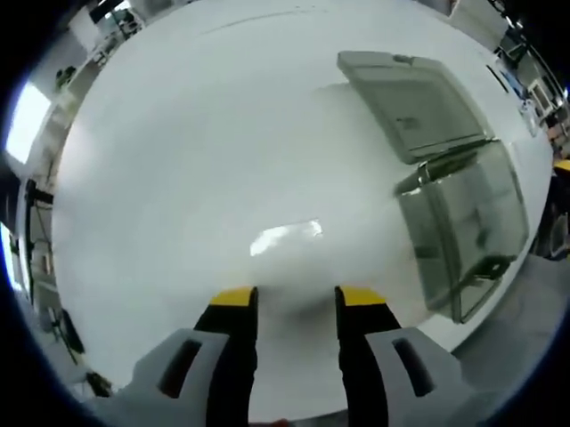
- Work out which of the spot at 175,83 and the spot at 391,236 is closer to the camera.
- The spot at 391,236
- Report the depth value at the spot at 203,178.
- About 5.7 inches
- How much distance separates the camera from the spot at 298,228?
- About 5.3 inches
- What's the depth of the spot at 178,247 in this frame?
- About 5.2 inches
- the camera and the spot at 287,103 less than 3 inches apart? (yes/no)
- No
- From where this photo was taken, how far away is the spot at 398,198?
- About 5.3 inches
